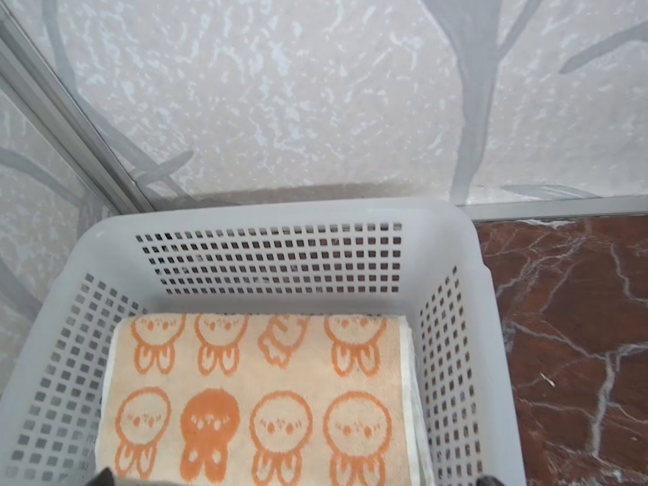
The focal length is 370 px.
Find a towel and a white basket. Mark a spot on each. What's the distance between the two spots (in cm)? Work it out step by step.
Towel: at (249, 405), depth: about 29.6 cm
White basket: at (351, 255), depth: about 33.1 cm
Offset in the image plane: about 14.5 cm
Depth offset = 33.1 - 29.6 = 3.5 cm
Distance = sqrt(offset in the image plane^2 + depth offset^2) = sqrt(14.5^2 + 3.5^2) = 14.9 cm
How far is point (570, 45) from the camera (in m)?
0.283
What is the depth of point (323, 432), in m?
0.276
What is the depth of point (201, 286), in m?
0.391
